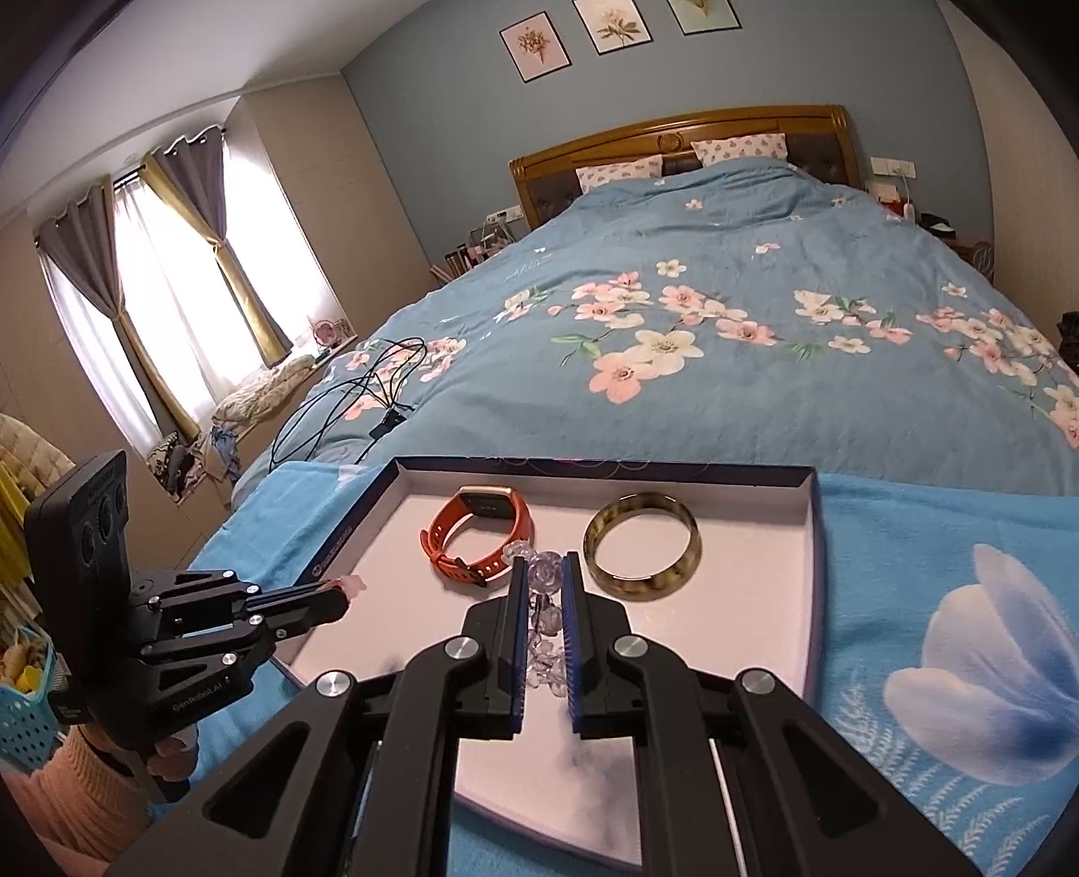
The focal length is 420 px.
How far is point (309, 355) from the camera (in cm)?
208.6
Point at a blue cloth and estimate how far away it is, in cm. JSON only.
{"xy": [870, 637], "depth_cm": 12.7}
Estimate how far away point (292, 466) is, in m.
0.474
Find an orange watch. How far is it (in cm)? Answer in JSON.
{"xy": [500, 504], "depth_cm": 25.2}
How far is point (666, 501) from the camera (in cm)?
22.1
